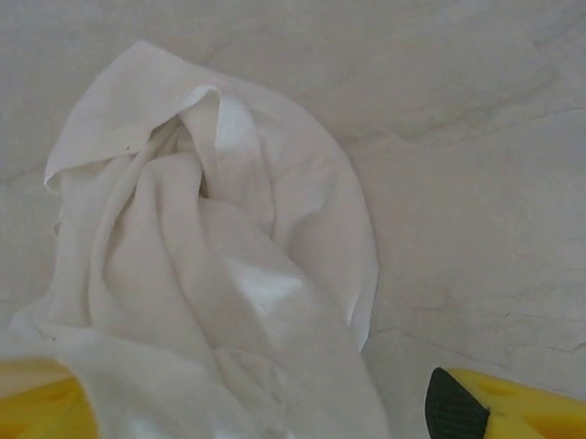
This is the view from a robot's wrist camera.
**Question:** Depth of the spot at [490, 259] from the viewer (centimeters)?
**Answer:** 24.9 centimeters

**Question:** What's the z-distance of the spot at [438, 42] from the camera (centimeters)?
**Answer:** 27.8 centimeters

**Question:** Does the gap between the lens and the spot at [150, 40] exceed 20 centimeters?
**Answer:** Yes

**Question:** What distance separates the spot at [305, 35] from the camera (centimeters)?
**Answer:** 30.4 centimeters

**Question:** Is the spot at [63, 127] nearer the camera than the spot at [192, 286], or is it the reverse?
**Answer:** The spot at [192, 286]

